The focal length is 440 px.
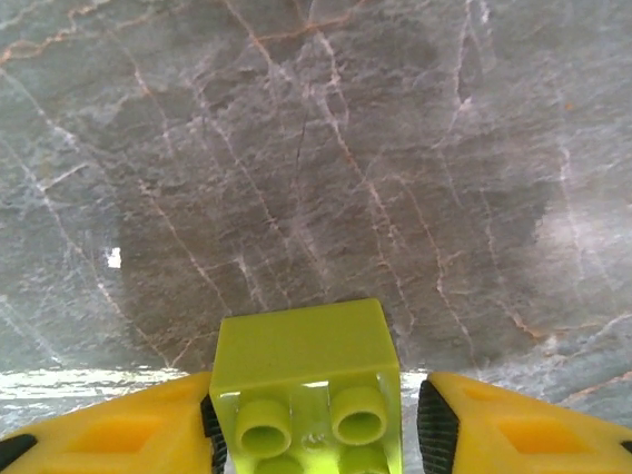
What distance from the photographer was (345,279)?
86mm

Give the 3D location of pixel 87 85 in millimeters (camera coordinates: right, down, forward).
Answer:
(-35, -23, 66)

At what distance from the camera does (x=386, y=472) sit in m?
0.080

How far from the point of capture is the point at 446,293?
89mm

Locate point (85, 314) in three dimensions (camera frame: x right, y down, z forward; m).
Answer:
(-0.045, 0.015, 0.085)

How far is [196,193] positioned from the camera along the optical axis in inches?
2.97

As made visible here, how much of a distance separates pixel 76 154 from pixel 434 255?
0.066 m

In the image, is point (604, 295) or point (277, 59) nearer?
point (277, 59)

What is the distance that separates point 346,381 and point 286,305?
20 mm

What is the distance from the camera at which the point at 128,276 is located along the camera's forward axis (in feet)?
0.269

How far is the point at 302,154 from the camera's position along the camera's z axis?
0.073 m

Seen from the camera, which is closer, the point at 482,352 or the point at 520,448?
the point at 520,448

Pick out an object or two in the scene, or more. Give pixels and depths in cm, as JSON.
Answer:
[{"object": "lime green lego", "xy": [304, 352], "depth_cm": 7.8}]

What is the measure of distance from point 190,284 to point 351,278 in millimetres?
31

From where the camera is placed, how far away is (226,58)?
0.215 feet

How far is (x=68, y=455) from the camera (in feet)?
0.195

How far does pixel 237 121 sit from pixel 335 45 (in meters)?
0.019
